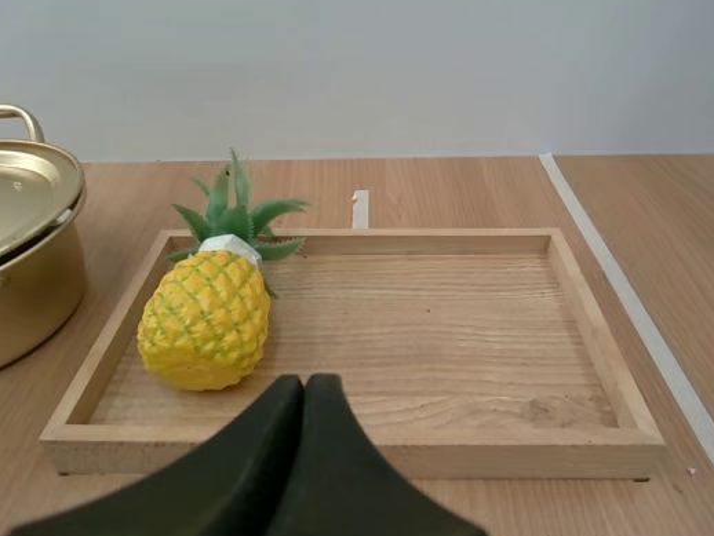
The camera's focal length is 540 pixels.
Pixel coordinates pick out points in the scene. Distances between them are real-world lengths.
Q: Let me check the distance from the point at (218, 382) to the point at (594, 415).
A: 17.4 centimetres
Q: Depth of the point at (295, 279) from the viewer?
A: 33.4 centimetres
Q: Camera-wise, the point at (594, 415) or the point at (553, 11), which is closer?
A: The point at (594, 415)
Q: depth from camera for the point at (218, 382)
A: 24.5 centimetres
